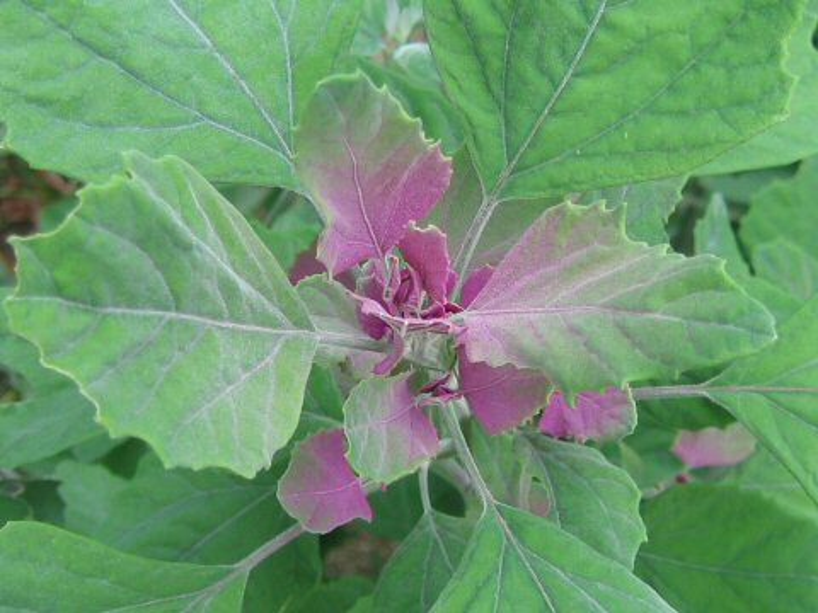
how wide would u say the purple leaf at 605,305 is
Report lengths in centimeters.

2.6 centimeters.

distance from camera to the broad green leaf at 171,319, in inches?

7.7 inches.

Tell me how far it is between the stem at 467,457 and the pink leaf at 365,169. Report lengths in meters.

0.062 meters.

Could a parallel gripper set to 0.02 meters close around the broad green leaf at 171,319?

No.

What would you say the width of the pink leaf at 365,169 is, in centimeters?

2.2 centimeters.

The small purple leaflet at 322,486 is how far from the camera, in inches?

9.7 inches.

